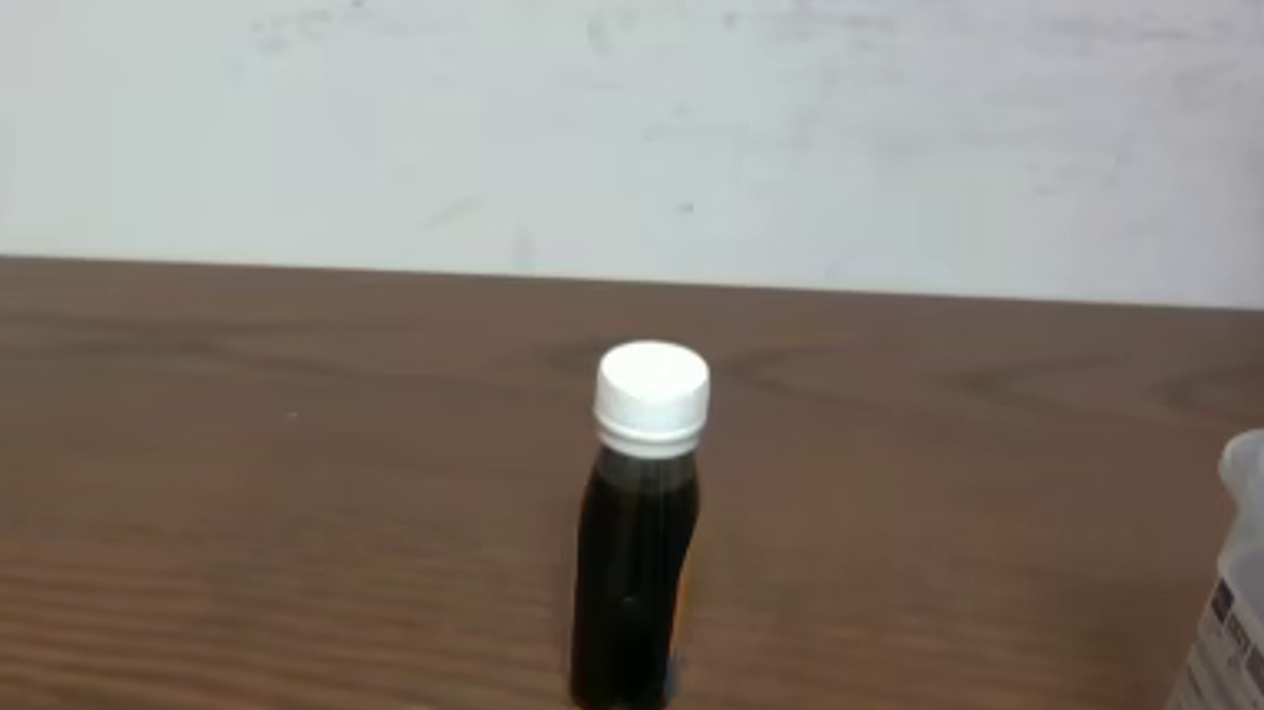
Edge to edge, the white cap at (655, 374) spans 29 millimetres.
